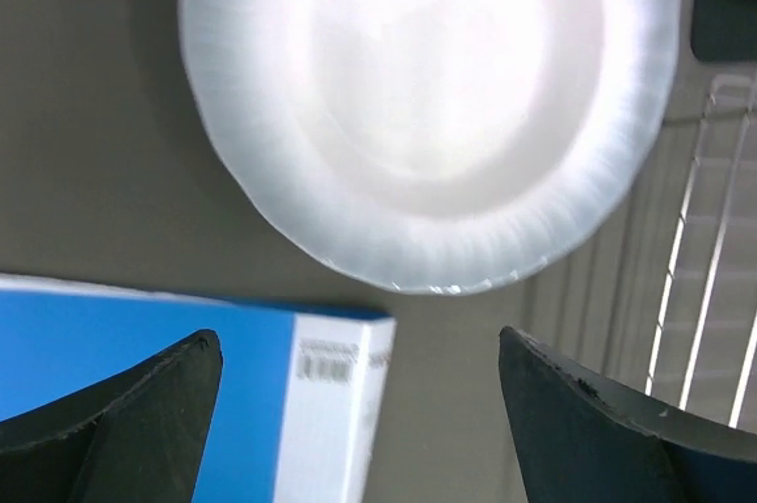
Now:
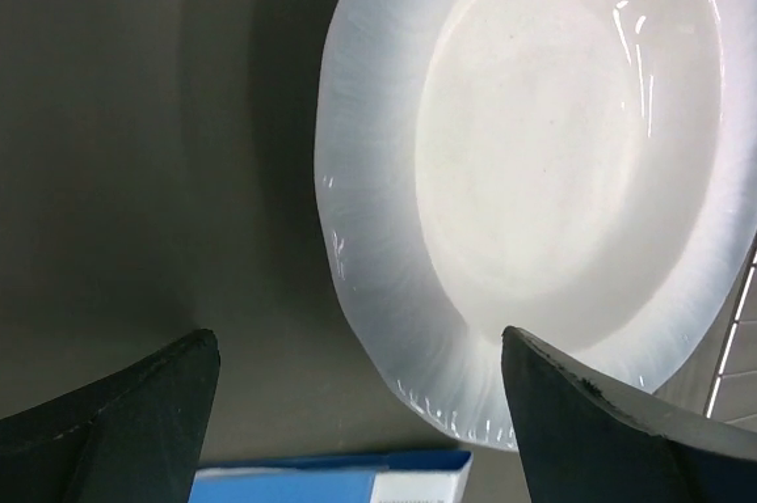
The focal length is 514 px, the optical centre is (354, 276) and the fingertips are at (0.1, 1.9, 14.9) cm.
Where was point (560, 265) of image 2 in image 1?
[466, 152]
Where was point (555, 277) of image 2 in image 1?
[461, 160]
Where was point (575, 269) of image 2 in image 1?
[483, 153]
